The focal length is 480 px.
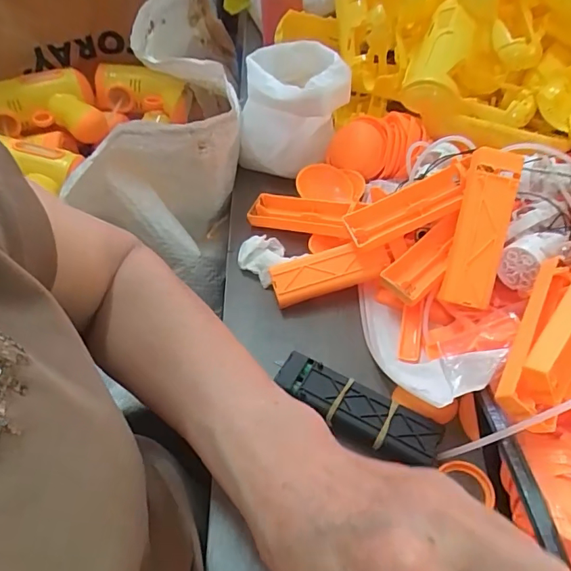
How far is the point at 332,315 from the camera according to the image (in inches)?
14.80

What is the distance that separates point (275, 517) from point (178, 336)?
11.5cm

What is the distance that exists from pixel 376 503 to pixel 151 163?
345 mm

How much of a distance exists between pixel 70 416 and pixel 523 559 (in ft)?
0.544

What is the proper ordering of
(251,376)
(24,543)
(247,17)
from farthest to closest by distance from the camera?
(247,17) > (251,376) > (24,543)

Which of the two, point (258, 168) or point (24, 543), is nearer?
point (24, 543)

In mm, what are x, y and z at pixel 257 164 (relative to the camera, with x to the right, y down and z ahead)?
(-29, -123, 491)

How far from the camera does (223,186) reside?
0.462 metres

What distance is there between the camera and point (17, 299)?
0.193 m

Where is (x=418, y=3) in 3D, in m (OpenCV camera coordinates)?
(0.135, -0.286, 0.489)

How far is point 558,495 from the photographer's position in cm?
24.0

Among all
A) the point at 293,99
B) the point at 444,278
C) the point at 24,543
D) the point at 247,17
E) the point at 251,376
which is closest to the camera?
the point at 24,543

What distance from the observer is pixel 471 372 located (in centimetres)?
29.7

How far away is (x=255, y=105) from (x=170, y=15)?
171 millimetres

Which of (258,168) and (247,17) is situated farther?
(247,17)

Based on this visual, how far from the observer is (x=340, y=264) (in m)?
0.379

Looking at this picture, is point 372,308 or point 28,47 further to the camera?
point 28,47

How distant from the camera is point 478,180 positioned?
338 millimetres

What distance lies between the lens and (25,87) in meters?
0.567

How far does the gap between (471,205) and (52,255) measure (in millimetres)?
271

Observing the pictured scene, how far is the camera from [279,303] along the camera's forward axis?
0.379m

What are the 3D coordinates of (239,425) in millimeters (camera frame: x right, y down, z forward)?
(-21, 64, 220)

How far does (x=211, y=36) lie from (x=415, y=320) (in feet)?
1.417
